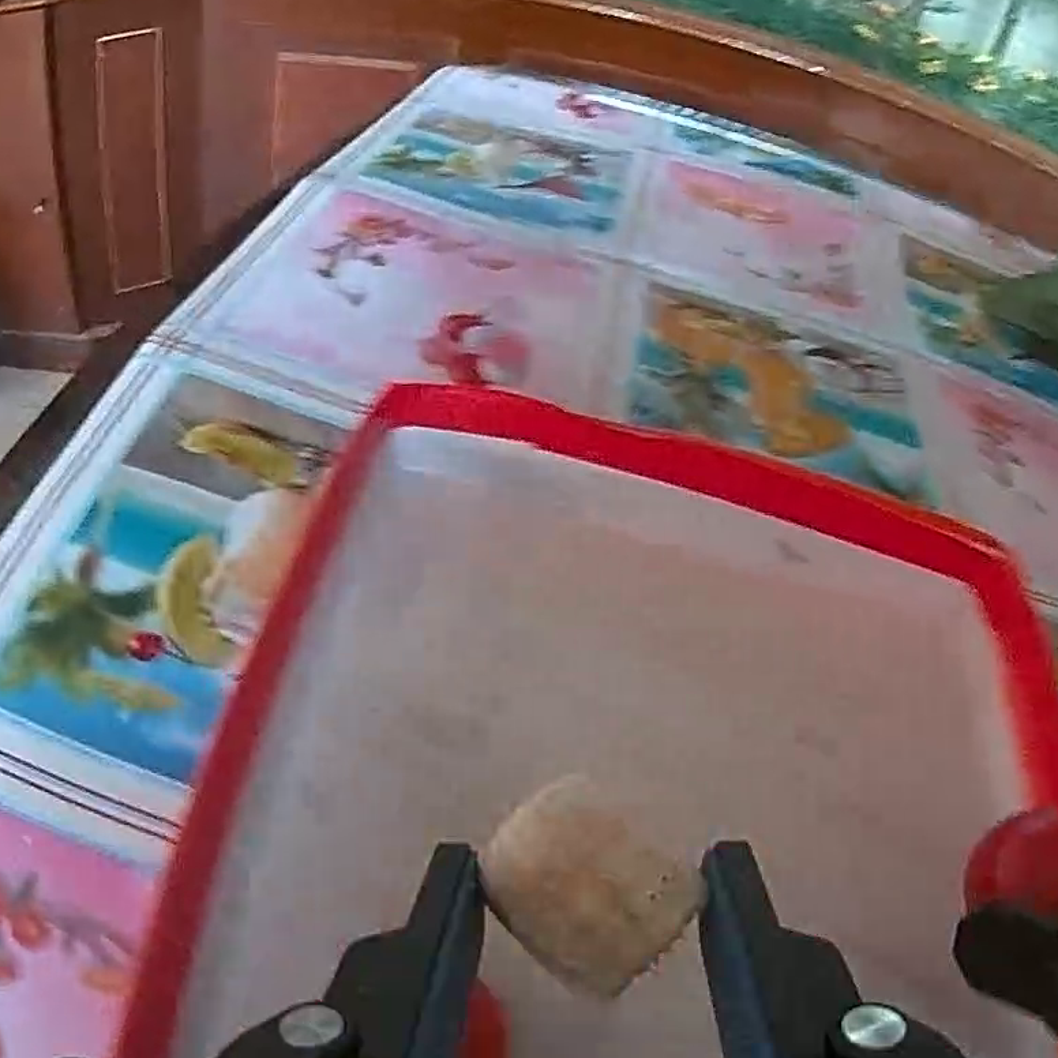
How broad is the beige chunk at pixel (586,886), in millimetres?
30 millimetres

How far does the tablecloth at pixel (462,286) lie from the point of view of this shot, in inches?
12.0 inches

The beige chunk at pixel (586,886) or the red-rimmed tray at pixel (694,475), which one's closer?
the beige chunk

